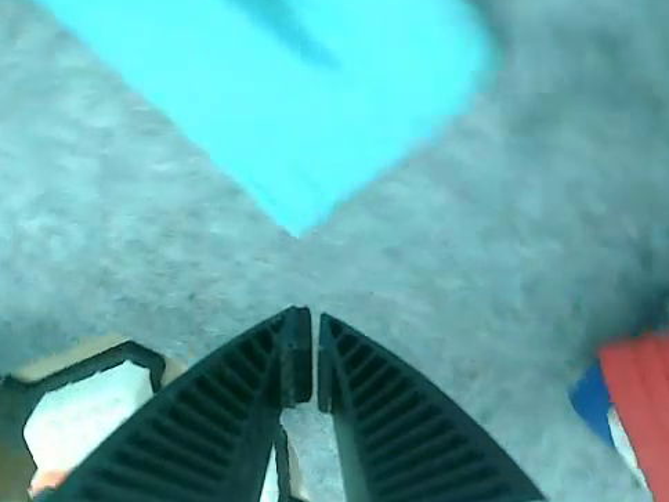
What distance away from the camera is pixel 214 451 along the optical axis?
9.3 cm

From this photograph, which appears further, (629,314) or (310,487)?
(310,487)

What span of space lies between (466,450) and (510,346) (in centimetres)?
13.9

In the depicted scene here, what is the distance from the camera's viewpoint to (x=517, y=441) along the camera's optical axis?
0.828ft

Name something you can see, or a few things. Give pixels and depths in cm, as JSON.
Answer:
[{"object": "teal shirt", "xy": [275, 47], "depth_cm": 17.0}]

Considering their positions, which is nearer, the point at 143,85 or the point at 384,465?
the point at 384,465

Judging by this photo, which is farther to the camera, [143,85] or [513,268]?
[513,268]

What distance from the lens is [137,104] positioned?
0.616 feet

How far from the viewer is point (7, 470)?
11.42 inches

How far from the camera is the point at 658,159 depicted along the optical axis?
0.584 ft

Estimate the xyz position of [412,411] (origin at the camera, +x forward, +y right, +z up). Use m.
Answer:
(0.101, 0.013, -0.026)

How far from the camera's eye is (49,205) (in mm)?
213

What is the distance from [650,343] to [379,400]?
0.109m

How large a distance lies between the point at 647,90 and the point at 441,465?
12.8cm

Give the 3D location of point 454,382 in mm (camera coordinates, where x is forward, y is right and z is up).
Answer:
(238, 46, -50)

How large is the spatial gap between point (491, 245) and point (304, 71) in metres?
0.082

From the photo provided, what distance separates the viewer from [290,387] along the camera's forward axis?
0.119 metres

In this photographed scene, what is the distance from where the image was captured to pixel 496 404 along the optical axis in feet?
0.795
